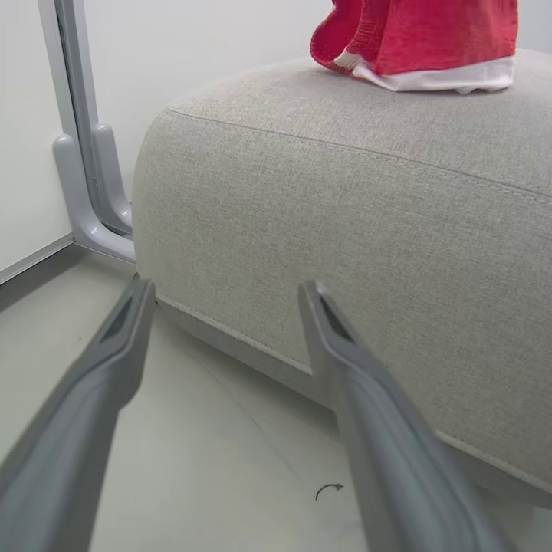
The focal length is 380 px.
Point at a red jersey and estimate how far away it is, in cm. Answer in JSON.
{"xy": [422, 38], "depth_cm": 31.0}
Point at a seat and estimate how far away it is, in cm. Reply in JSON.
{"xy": [438, 254], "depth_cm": 25.9}
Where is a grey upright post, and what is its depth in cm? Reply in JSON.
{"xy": [84, 176], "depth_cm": 62.7}
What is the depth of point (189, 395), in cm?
48.8
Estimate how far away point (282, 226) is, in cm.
31.7
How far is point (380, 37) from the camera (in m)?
0.324
